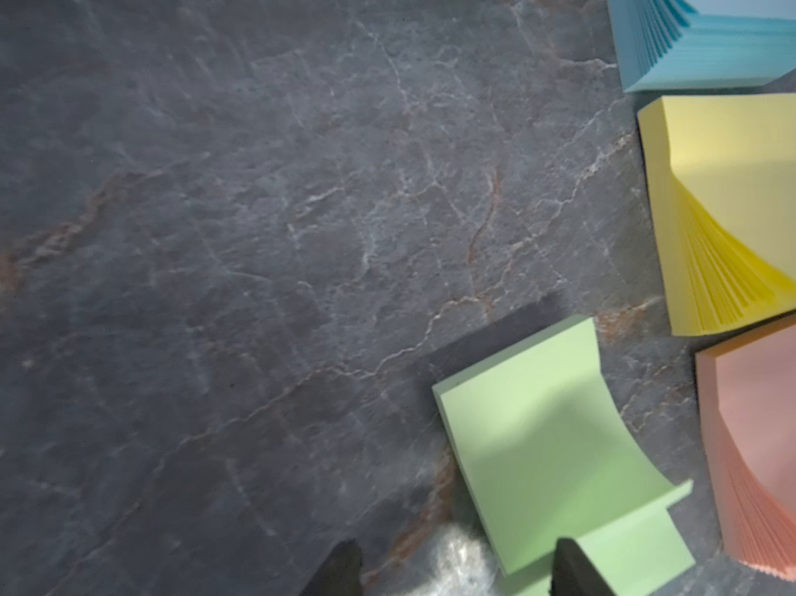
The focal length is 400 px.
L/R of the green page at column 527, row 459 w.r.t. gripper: right
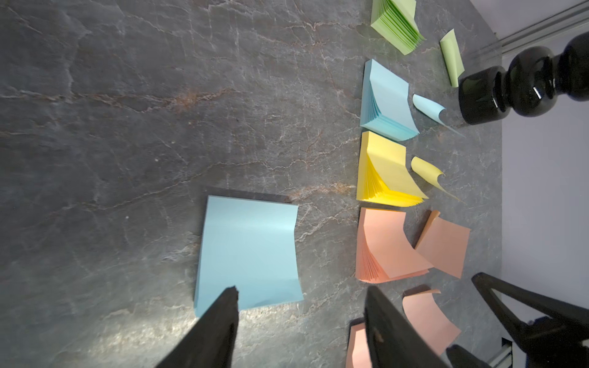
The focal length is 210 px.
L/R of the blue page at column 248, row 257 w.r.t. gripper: left
